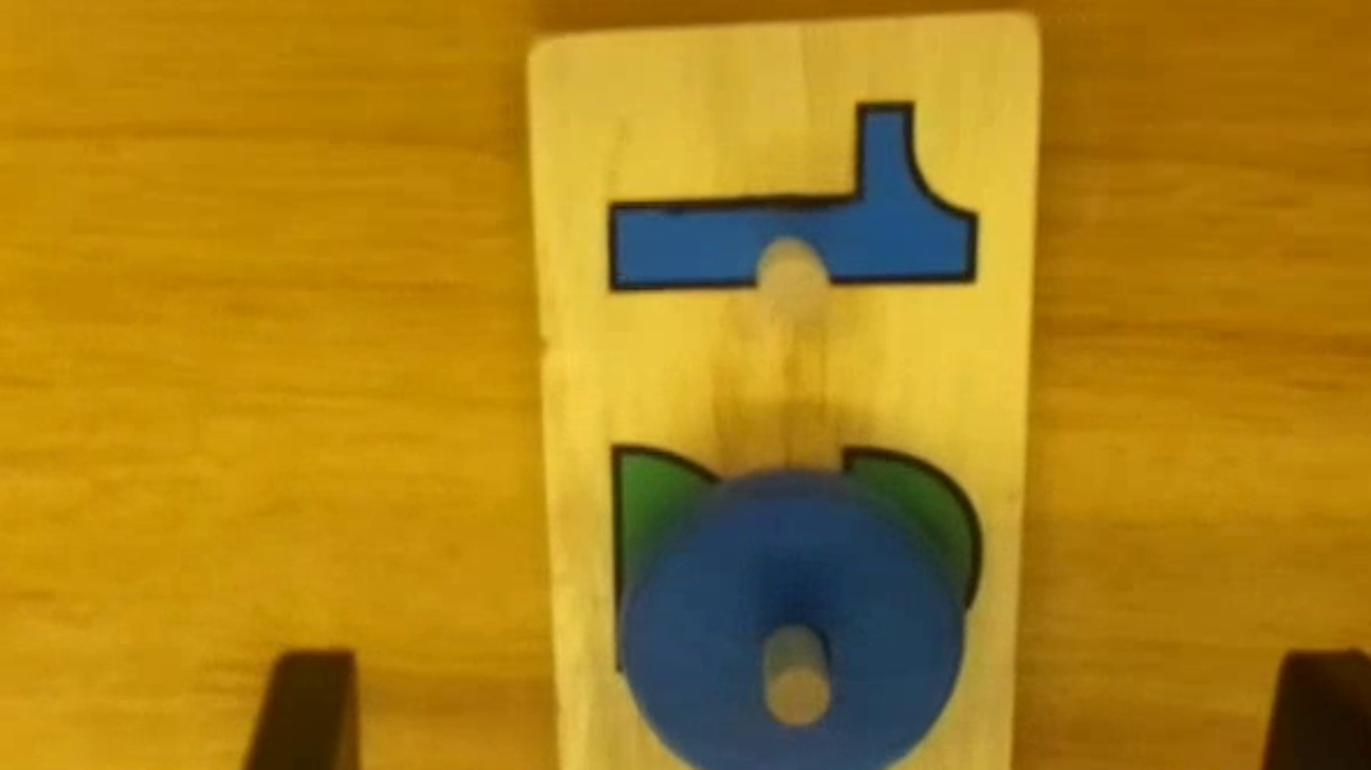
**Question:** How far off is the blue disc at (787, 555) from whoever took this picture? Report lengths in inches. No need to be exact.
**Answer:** 7 in, roughly.

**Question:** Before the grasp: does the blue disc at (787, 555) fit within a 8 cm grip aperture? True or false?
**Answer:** True

